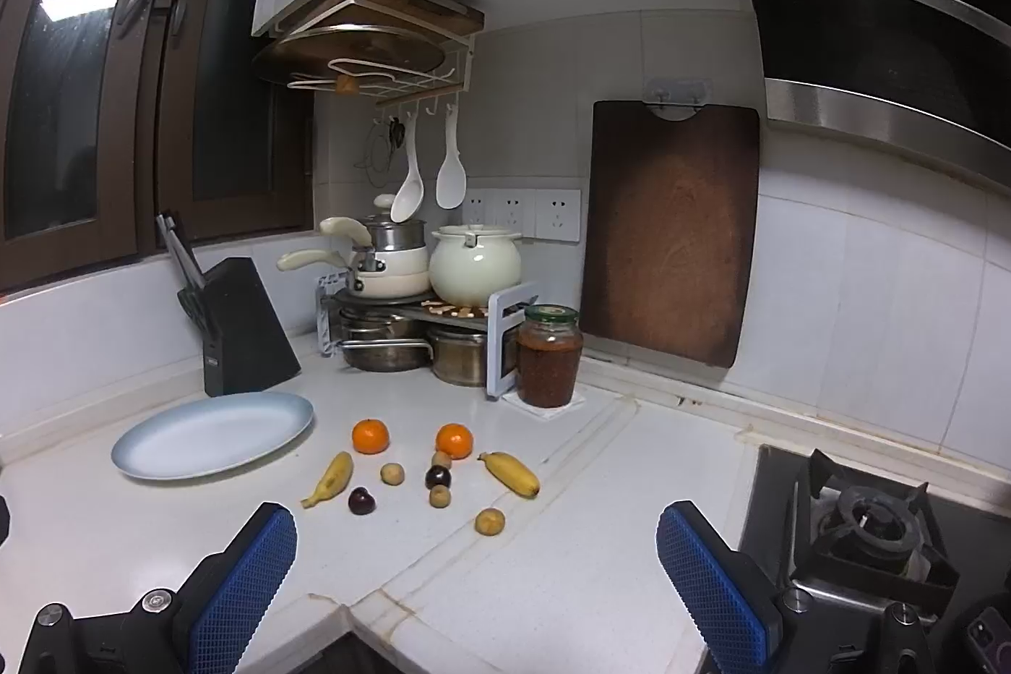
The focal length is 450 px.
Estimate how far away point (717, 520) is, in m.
0.418
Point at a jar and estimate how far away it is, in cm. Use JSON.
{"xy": [547, 336], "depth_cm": 63.9}
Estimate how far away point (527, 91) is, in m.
0.675
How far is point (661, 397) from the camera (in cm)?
68.9
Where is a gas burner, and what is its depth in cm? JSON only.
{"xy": [840, 558], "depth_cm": 28.8}
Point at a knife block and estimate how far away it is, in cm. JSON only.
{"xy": [246, 343], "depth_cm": 66.6}
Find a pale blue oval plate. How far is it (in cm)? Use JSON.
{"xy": [217, 434], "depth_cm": 56.1}
